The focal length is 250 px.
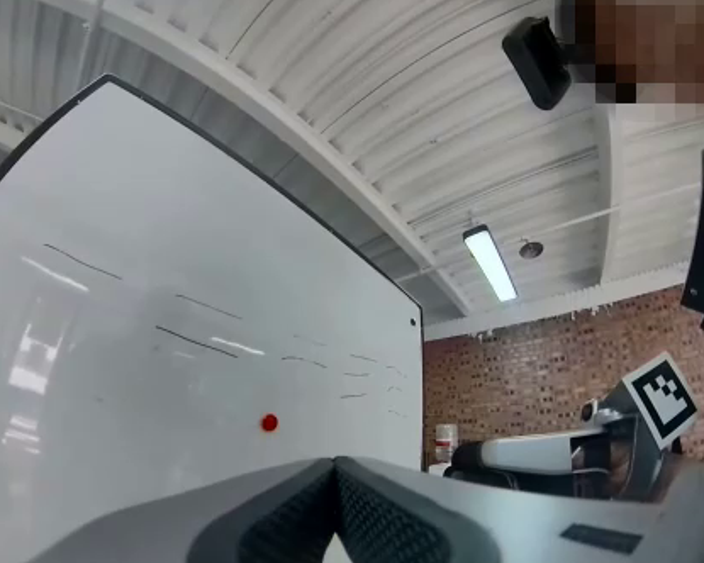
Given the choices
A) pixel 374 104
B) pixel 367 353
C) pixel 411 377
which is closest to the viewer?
pixel 367 353

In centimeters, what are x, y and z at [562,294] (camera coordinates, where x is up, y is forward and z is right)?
(-7.3, 323.9, 310.5)

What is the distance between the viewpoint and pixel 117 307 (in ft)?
0.99

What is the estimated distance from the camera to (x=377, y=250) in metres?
3.03

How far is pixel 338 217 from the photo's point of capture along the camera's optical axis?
8.672 feet

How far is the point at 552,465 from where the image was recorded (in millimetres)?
122

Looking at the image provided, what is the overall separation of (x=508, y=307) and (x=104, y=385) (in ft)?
14.08

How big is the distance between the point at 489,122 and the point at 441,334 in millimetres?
3004

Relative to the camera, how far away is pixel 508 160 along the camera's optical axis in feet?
6.38

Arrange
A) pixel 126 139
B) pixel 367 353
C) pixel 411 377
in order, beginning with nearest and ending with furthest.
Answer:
1. pixel 126 139
2. pixel 367 353
3. pixel 411 377

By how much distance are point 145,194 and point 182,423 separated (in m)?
0.41

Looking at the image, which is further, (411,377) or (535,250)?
(535,250)

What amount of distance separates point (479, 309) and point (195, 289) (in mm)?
4052

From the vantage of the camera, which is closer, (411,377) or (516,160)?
(411,377)

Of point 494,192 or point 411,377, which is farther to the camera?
point 494,192

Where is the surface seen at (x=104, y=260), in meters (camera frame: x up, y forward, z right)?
(0.050, 0.305, -0.382)

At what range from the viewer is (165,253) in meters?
0.39

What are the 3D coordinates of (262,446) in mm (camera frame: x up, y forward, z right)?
(-309, 400, -170)

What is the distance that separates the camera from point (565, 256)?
2.77 m

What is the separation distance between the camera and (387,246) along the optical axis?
2.95 meters

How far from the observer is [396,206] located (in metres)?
2.48

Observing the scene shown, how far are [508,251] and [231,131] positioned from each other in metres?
3.08

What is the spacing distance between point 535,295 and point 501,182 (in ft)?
6.97
